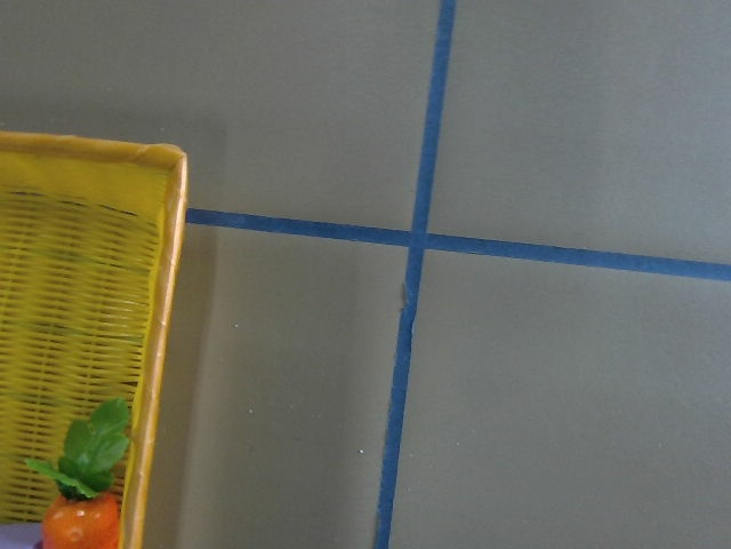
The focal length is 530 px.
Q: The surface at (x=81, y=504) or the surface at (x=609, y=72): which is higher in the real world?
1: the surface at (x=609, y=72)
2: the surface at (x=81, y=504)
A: 2
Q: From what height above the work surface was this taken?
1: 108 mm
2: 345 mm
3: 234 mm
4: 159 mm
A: 2
